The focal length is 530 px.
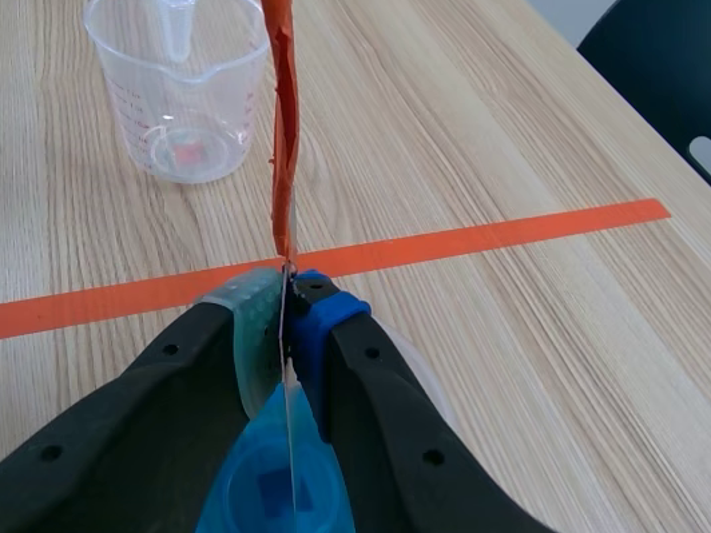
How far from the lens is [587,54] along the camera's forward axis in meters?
0.64

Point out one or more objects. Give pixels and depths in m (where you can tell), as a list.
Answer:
- plate (288, 414)
- solution (262, 497): 0.202 m

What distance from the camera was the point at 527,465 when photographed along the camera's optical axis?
0.25 meters

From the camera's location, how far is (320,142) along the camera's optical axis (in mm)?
361

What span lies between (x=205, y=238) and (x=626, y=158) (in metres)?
0.33

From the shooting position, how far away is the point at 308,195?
32.8cm

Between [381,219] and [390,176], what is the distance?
0.133ft

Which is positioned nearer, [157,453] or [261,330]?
[157,453]

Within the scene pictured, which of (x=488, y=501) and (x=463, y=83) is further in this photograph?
(x=463, y=83)

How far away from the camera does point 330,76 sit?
41.0 cm

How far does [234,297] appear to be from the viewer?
0.10m

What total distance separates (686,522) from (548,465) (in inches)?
2.76

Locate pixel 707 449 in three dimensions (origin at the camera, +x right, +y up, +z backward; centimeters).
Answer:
(18.5, -9.7, -27.6)

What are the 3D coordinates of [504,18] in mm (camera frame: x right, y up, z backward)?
(148, 248, -529)

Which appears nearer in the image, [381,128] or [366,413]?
[366,413]

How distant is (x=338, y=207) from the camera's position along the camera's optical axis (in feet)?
1.08

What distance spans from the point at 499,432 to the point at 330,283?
0.595 ft

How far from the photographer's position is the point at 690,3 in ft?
1.84
